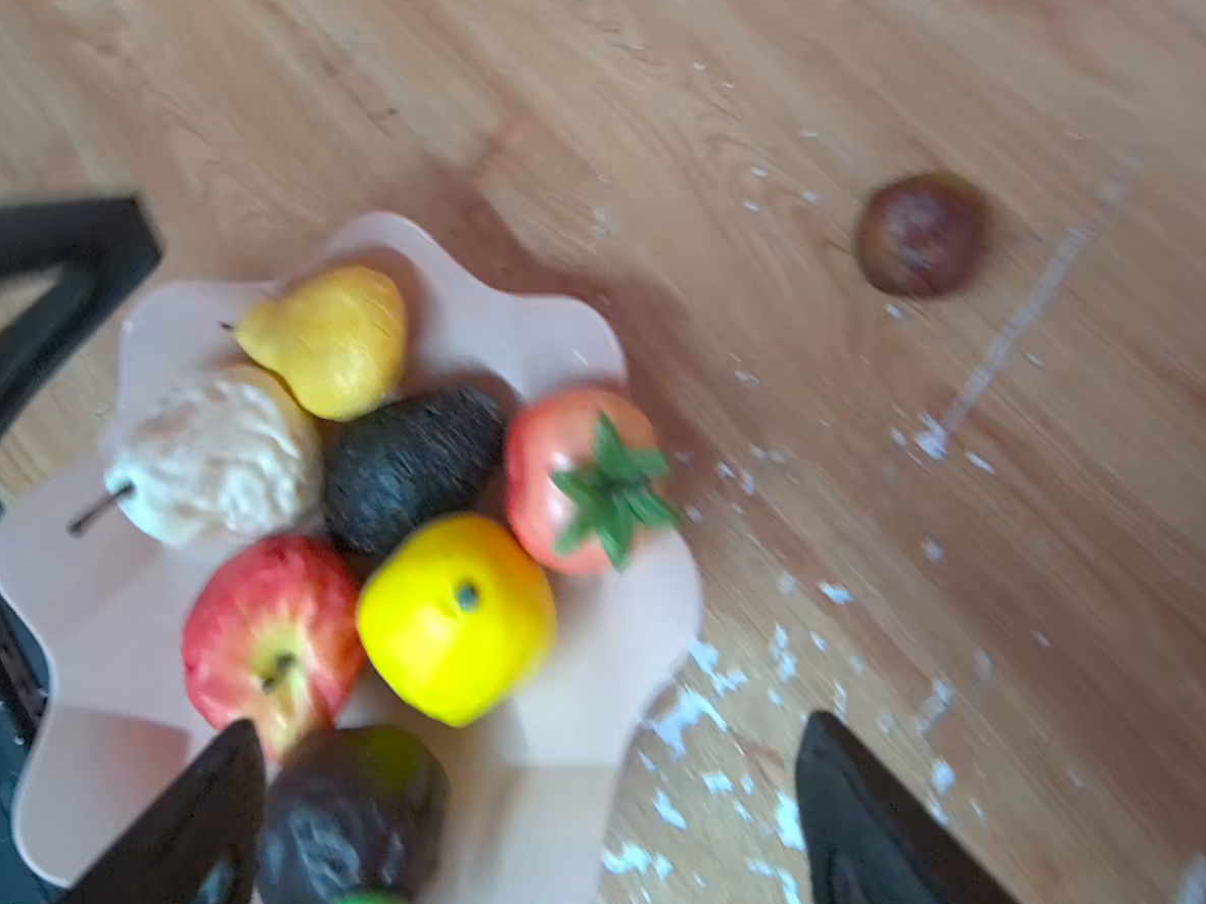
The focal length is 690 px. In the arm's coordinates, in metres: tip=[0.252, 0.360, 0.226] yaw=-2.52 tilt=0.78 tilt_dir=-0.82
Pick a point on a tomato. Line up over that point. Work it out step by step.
Tomato: at (571, 476)
Spot straight below the gripper: (584, 645)
Offset right in the picture ≈ 0.001 m
Offset up in the picture ≈ 0.050 m
Picture right, in the arm's axes = (cos(yaw), sin(yaw)) = (cos(-2.52), sin(-2.52)) = (-0.813, -0.582)
Picture up, in the arm's axes = (-sin(yaw), cos(yaw)) = (0.582, -0.813)
Move = offset right × picture right + offset up × picture up = 0.001 × (-0.813, -0.582) + 0.050 × (0.582, -0.813) = (0.028, -0.041) m
Goal = tip + move = (0.252, 0.360) + (0.028, -0.041) = (0.280, 0.319) m
Distance to move = √(0.028² + (-0.041)²) = 0.050 m
Lined up before moving (within 0.02 m)? 0.050 ≥ 0.02, so no
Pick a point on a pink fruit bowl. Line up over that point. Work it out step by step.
Pink fruit bowl: at (83, 573)
Spot straight below the gripper: (584, 645)
Offset right in the picture ≈ -0.193 m
Offset up in the picture ≈ 0.026 m
Picture right, in the arm's axes = (cos(yaw), sin(yaw)) = (cos(-2.52), sin(-2.52)) = (-0.813, -0.582)
Picture up, in the arm's axes = (-sin(yaw), cos(yaw)) = (0.582, -0.813)
Move = offset right × picture right + offset up × picture up = -0.193 × (-0.813, -0.582) + 0.026 × (0.582, -0.813) = (0.172, 0.091) m
Goal = tip + move = (0.252, 0.360) + (0.172, 0.091) = (0.424, 0.451) m
Distance to move = √(0.172² + 0.091²) = 0.195 m
Lined up before moving (within 0.02 m)? 0.195 ≥ 0.02, so no
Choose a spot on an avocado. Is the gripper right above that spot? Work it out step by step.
Avocado: at (413, 466)
Spot straight below the gripper: (584, 645)
Offset right in the picture ≈ -0.059 m
Offset up in the picture ≈ 0.060 m
Picture right, in the arm's axes = (cos(yaw), sin(yaw)) = (cos(-2.52), sin(-2.52)) = (-0.813, -0.582)
Picture up, in the arm's axes = (-sin(yaw), cos(yaw)) = (0.582, -0.813)
Move = offset right × picture right + offset up × picture up = -0.059 × (-0.813, -0.582) + 0.060 × (0.582, -0.813) = (0.083, -0.014) m
Goal = tip + move = (0.252, 0.360) + (0.083, -0.014) = (0.335, 0.346) m
Distance to move = √(0.083² + (-0.014)²) = 0.084 m
Lined up (within 0.02 m)? 0.084 ≥ 0.02, so no
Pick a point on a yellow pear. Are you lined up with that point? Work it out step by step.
Yellow pear: at (328, 338)
Spot straight below the gripper: (584, 645)
Offset right in the picture ≈ -0.085 m
Offset up in the picture ≈ 0.101 m
Picture right, in the arm's axes = (cos(yaw), sin(yaw)) = (cos(-2.52), sin(-2.52)) = (-0.813, -0.582)
Picture up, in the arm's axes = (-sin(yaw), cos(yaw)) = (0.582, -0.813)
Move = offset right × picture right + offset up × picture up = -0.085 × (-0.813, -0.582) + 0.101 × (0.582, -0.813) = (0.128, -0.033) m
Goal = tip + move = (0.252, 0.360) + (0.128, -0.033) = (0.380, 0.327) m
Distance to move = √(0.128² + (-0.033)²) = 0.132 m
Lined up (within 0.02 m)? 0.132 ≥ 0.02, so no
